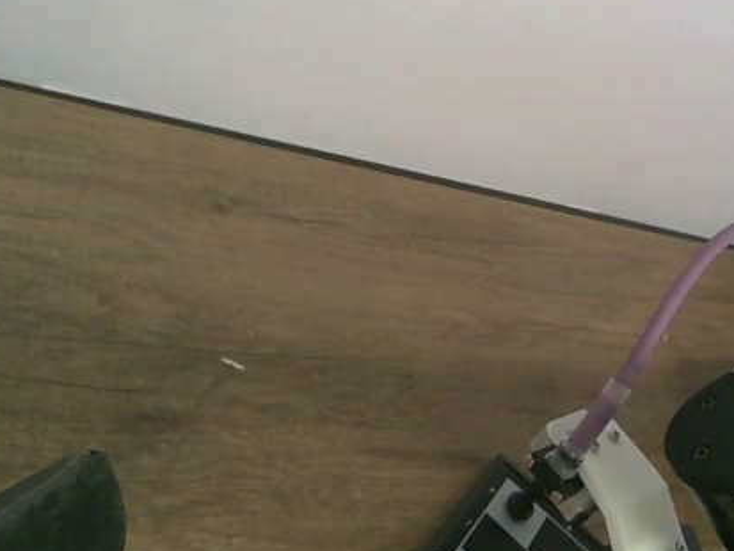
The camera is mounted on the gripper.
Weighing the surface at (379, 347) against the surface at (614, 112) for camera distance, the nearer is the surface at (379, 347).
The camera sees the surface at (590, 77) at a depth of 26.4 in.
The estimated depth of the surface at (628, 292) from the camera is 27.0 in.
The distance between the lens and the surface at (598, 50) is 25.5 in.
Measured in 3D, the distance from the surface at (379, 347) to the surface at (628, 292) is 12.4 in.
